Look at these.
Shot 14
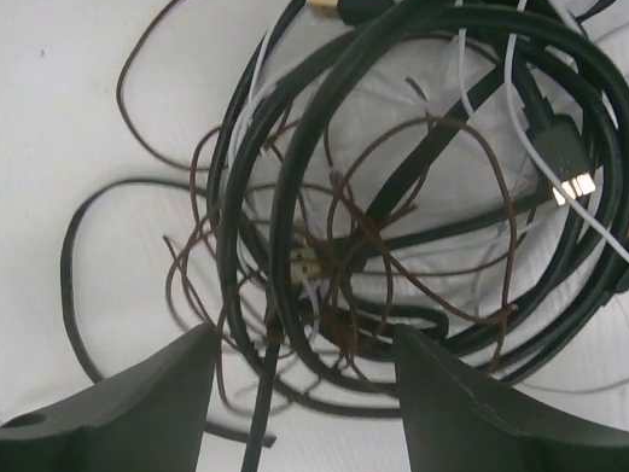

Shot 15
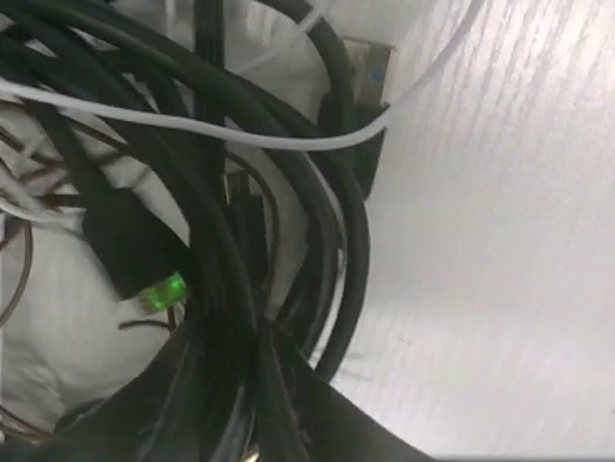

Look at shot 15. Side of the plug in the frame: left.
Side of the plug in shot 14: right.
